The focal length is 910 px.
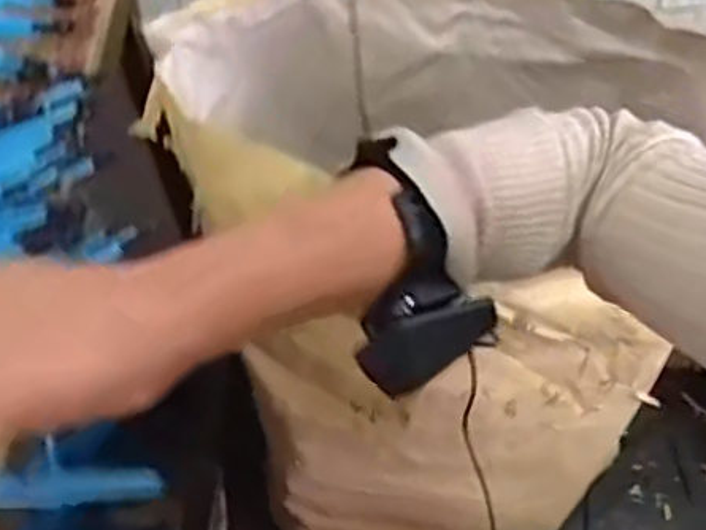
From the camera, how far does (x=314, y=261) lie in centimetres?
34.4

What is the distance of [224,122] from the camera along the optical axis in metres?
0.92

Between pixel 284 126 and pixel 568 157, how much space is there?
22.54 inches

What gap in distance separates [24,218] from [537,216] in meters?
0.37

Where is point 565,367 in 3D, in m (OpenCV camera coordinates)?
(0.179, 0.086, 0.749)

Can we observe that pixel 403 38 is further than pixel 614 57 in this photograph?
Yes

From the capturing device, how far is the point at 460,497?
99.3 centimetres

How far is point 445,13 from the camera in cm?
82.7

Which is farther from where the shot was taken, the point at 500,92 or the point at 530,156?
the point at 500,92

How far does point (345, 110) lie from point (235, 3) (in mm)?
176

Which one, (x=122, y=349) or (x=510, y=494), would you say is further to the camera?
(x=510, y=494)

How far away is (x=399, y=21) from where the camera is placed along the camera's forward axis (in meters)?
0.86

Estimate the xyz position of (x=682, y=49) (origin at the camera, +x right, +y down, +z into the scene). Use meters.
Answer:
(0.262, -0.169, 0.719)

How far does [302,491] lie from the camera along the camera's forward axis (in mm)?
1044

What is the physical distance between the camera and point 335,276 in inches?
13.81

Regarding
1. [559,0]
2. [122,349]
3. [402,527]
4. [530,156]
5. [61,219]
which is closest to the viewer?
[122,349]

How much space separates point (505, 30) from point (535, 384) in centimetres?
31.1

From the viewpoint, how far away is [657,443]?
1317 millimetres

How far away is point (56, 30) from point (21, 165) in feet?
0.59

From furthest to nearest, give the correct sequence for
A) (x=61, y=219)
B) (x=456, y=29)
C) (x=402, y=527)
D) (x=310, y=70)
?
(x=402, y=527) → (x=310, y=70) → (x=456, y=29) → (x=61, y=219)

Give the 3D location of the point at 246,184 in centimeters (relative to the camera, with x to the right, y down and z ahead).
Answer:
(-8.0, -6.0, 70.1)

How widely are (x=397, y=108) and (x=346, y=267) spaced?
2.002 ft

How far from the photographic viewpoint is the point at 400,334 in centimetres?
36.8
